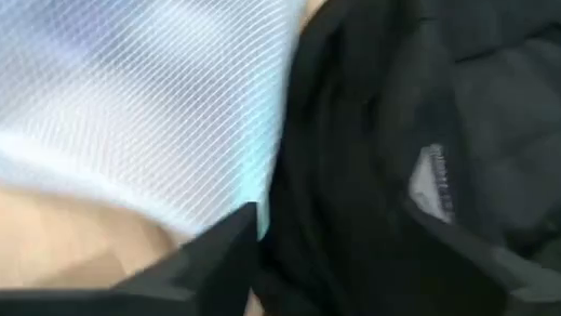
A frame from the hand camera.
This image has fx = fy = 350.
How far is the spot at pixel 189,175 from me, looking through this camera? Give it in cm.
~17.8 centimeters
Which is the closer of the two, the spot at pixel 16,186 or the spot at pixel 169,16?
the spot at pixel 16,186
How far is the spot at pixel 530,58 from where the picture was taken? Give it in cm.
~27.4 centimeters
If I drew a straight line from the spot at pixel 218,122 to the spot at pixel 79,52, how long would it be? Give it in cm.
~8.2 centimeters
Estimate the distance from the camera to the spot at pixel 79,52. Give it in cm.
~18.9 centimeters
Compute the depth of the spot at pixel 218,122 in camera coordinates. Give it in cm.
~18.4 centimeters
